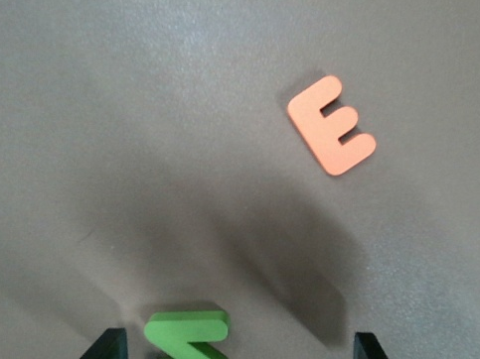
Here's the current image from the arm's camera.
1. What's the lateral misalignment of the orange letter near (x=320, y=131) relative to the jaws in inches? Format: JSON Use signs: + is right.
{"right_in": 1}
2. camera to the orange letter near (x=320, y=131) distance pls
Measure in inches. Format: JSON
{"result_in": 5}
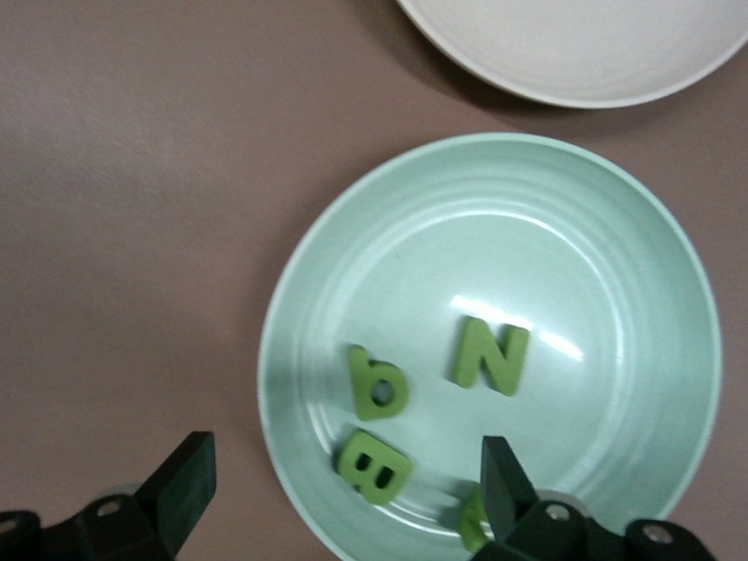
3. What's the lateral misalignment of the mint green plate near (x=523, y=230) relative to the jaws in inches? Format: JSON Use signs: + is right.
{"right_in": 3}
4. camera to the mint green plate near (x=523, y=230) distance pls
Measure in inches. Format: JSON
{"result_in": 8}
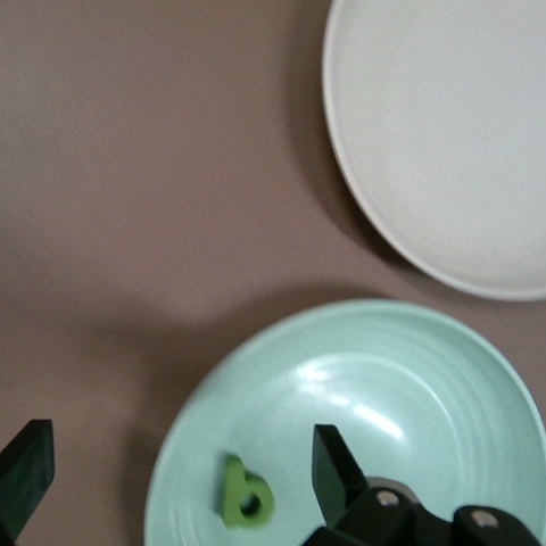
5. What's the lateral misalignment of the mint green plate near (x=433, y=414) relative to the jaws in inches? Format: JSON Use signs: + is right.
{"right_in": 5}
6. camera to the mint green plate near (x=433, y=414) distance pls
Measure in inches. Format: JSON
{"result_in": 9}
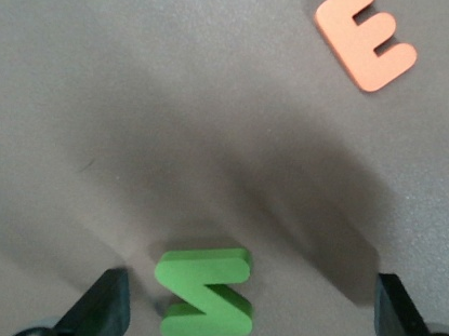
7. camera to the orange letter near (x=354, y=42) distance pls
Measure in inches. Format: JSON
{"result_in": 5}
